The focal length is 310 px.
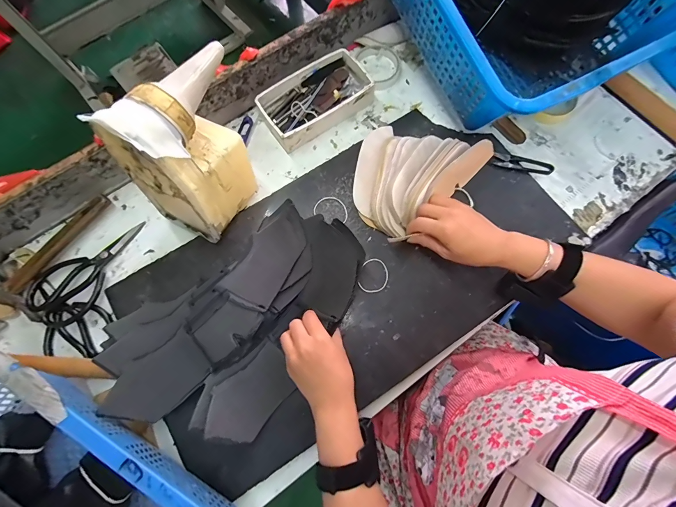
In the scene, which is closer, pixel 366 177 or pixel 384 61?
pixel 366 177

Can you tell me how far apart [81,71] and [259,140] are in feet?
5.31

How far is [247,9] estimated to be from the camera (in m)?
1.58

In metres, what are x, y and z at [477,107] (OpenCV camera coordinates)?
(0.202, -0.211, 0.448)

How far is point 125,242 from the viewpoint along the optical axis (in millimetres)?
503

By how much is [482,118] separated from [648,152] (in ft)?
1.06

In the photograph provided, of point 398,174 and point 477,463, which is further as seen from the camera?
point 398,174

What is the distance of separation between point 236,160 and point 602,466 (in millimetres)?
472

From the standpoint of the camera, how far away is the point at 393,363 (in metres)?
0.43

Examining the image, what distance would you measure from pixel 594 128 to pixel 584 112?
3.4 centimetres

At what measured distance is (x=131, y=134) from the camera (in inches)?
12.12

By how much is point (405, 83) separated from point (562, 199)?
33.6cm

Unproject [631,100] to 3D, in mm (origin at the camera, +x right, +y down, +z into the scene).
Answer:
(521, -271, 550)

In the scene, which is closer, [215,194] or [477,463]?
[477,463]

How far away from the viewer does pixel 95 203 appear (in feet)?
1.65

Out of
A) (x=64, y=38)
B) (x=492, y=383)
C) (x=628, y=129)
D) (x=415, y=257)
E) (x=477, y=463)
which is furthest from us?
(x=64, y=38)

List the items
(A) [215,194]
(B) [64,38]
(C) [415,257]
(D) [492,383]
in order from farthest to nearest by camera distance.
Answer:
1. (B) [64,38]
2. (C) [415,257]
3. (A) [215,194]
4. (D) [492,383]

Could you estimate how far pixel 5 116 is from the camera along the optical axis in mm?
1453

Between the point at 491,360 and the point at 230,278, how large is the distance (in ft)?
1.18

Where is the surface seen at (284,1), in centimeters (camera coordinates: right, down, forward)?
(-30.4, -143.8, 177.5)

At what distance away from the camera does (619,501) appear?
19.0 cm

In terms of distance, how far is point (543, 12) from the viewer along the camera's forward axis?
1.502 feet

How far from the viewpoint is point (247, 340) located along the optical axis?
0.41 metres
